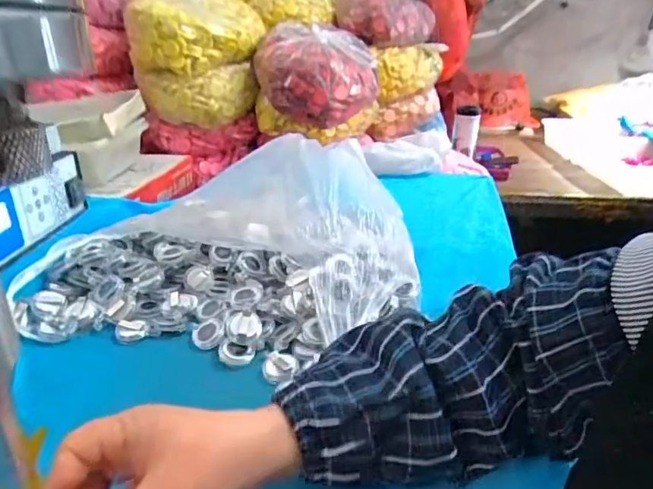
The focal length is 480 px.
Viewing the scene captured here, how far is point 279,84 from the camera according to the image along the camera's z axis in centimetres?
97.9

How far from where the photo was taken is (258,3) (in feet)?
3.90

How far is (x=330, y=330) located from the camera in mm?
433

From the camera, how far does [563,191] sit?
1205 mm

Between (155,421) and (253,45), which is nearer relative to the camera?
(155,421)

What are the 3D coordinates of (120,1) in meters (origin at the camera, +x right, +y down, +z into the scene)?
(-0.481, -0.568, 1.128)

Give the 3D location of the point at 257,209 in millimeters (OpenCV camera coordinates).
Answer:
(-84, -43, 588)

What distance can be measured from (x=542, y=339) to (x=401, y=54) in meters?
1.06

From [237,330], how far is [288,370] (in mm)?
63

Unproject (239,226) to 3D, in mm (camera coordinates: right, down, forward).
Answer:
(-97, -20, 541)

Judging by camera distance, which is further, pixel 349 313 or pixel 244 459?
pixel 349 313

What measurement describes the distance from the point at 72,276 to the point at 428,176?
1.993ft

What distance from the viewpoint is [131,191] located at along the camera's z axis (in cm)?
88.3

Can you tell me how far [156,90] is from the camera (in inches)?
39.22

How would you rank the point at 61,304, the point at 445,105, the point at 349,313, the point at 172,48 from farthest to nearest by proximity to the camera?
the point at 445,105 > the point at 172,48 > the point at 61,304 > the point at 349,313

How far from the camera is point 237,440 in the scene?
25.9 cm

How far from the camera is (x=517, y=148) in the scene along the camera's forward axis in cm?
166.8

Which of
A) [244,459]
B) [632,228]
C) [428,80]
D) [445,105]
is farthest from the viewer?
[445,105]

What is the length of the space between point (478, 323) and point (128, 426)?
219 mm

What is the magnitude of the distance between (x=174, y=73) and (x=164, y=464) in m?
0.89

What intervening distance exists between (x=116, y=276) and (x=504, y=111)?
165.2cm

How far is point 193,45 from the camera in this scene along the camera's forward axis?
967 mm

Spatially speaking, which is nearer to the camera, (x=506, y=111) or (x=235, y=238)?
(x=235, y=238)
